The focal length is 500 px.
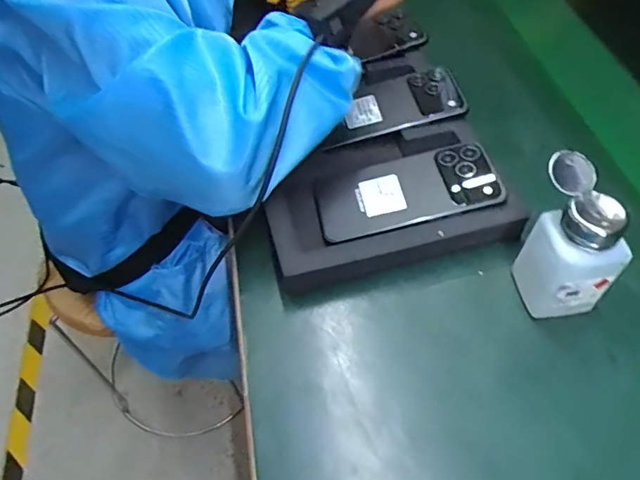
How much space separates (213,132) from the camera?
1.153ft

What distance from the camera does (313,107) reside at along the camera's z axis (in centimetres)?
40.2

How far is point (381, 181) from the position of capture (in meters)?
0.45

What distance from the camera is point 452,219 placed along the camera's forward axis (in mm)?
418

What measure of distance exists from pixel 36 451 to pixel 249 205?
92.6cm

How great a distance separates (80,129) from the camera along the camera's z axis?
0.44m

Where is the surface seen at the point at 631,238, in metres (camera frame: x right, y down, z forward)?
(0.257, -0.001, 0.411)

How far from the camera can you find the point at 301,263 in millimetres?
401

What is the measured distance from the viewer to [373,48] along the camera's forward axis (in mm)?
560

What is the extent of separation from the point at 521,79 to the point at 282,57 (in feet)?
0.99

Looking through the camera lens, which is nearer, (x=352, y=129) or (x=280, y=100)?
(x=280, y=100)

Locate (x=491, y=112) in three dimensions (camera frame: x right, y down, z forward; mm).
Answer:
(182, -134, 526)

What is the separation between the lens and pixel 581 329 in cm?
39.0

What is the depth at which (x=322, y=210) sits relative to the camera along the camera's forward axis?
43.9 centimetres

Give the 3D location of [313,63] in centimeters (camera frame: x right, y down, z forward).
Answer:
(-0.5, -14.1, 39.8)

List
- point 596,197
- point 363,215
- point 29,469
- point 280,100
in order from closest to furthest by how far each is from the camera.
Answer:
point 596,197 < point 280,100 < point 363,215 < point 29,469

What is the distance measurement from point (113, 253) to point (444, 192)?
15.50 inches

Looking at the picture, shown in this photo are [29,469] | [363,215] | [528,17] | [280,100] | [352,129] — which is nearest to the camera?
[280,100]

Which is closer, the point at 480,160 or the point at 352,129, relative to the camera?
the point at 480,160

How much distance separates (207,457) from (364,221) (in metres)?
0.79

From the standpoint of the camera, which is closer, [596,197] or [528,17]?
[596,197]

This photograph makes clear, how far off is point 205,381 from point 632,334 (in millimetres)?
894

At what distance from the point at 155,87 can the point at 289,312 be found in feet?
0.65
